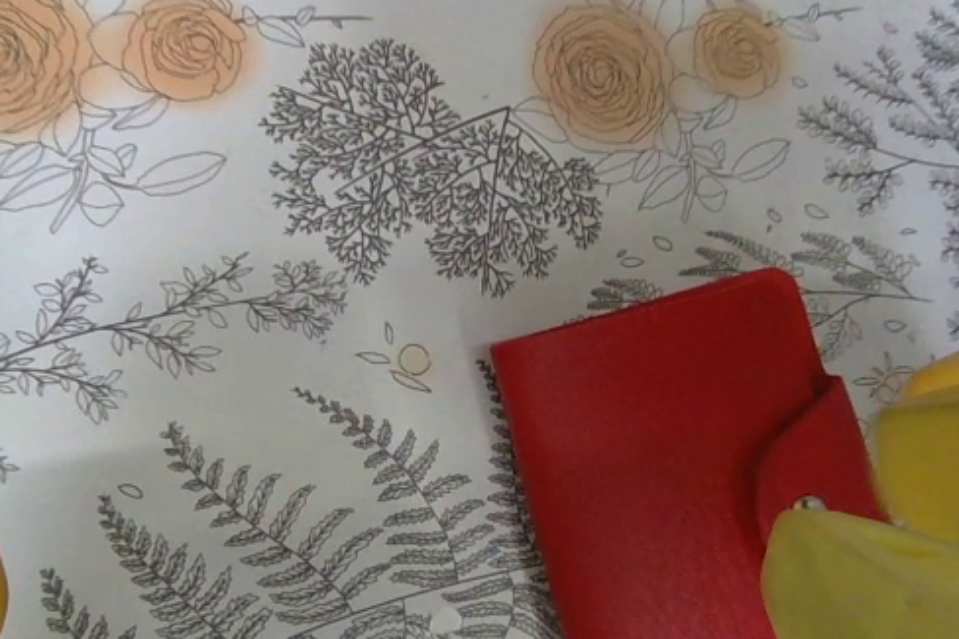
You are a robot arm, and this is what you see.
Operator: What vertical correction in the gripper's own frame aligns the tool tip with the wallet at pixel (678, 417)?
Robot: Down 3.2 cm.
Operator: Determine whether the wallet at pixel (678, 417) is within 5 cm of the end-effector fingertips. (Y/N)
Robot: N.
